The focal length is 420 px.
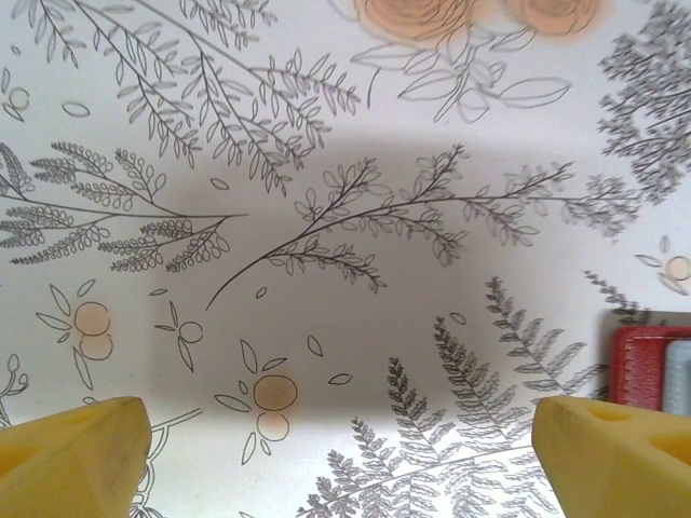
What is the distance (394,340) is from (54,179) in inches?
4.35

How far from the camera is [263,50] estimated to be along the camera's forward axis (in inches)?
4.81

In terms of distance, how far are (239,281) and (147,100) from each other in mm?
59

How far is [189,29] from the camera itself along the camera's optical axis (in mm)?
122

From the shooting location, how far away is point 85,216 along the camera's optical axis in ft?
0.402

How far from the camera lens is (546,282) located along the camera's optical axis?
12.4 cm

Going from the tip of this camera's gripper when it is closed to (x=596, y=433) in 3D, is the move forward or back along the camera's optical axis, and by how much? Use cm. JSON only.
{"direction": "back", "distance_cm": 1.8}

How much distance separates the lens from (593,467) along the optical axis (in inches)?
3.01

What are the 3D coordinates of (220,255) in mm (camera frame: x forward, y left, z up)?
(123, 38, 1)

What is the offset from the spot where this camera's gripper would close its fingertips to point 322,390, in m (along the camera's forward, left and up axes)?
(0.030, 0.010, -0.004)

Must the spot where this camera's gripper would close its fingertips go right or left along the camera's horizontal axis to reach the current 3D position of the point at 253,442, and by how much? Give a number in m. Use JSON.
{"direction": "left", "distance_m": 0.030}

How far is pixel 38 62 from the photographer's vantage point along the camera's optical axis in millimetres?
122

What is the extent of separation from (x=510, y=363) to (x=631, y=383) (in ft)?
0.111

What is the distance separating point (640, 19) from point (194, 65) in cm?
13.2

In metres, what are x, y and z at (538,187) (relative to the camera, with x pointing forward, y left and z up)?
(0.124, -0.056, 0.021)

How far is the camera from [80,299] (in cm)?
12.3

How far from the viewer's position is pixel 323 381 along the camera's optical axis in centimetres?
12.4

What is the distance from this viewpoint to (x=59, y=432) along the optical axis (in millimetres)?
71

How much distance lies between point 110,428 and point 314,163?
8.2 centimetres

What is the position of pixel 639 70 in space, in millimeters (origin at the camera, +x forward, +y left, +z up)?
(124, -86, 56)

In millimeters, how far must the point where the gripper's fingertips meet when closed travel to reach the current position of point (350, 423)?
34

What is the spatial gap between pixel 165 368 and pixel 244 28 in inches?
4.04
